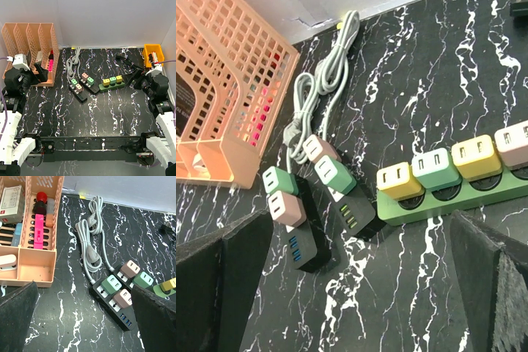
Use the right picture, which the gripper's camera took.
Is the pale pink cube plug @ (521, 143) at a distance of less than 6 inches from the tips of the gripper fingers? Write 1 for yes and 0 for no. 0
